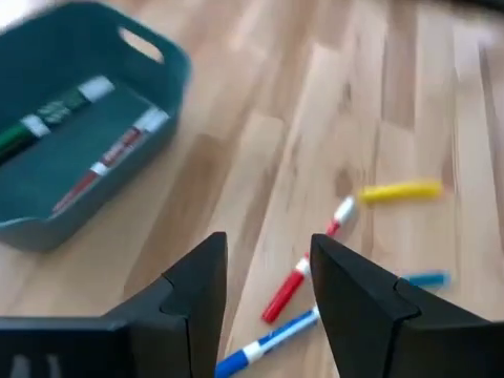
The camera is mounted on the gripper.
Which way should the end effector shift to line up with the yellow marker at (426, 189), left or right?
Hmm, right.
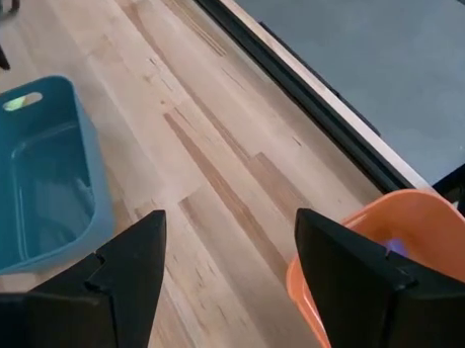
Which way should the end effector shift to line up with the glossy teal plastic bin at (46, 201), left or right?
Hmm, left.
